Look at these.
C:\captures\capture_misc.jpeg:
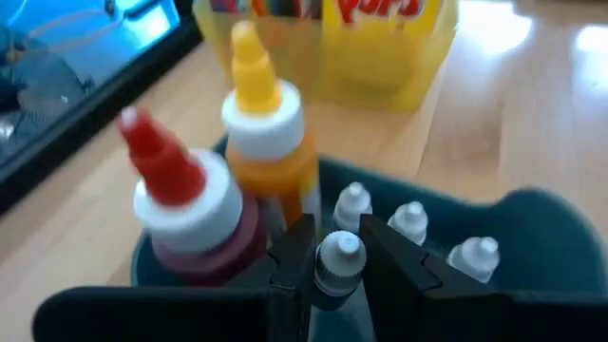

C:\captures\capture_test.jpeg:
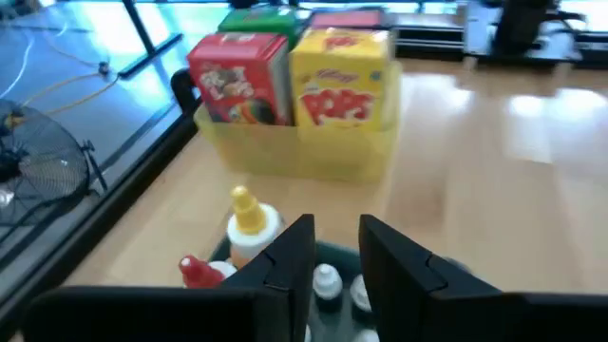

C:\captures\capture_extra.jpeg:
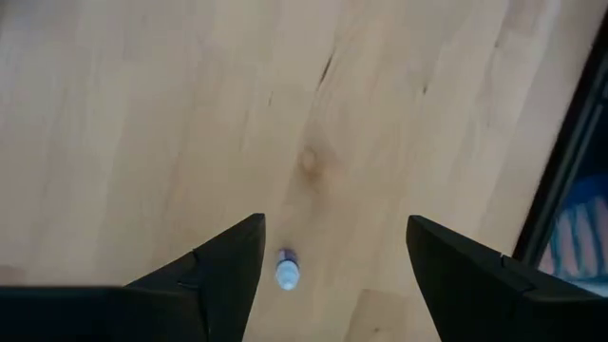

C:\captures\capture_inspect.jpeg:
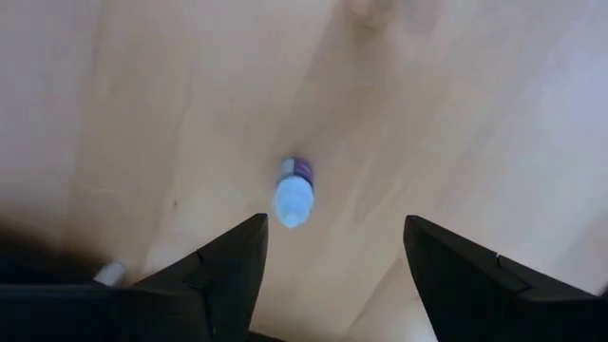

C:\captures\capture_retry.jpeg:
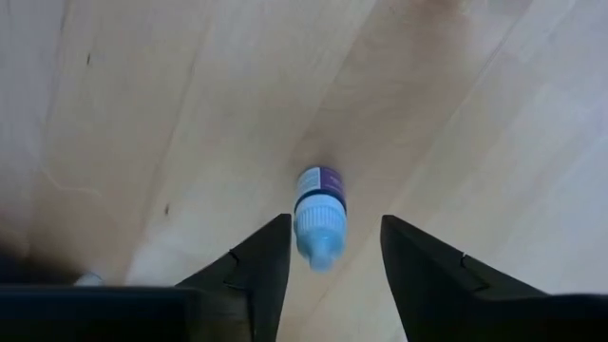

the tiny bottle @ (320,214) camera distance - 4 inches
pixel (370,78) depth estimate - 4 inches
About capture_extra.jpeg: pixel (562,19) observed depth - 11 inches
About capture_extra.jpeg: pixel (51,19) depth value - 9 inches
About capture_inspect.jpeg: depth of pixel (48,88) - 6 inches
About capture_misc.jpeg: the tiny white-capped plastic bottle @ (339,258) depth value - 3 inches
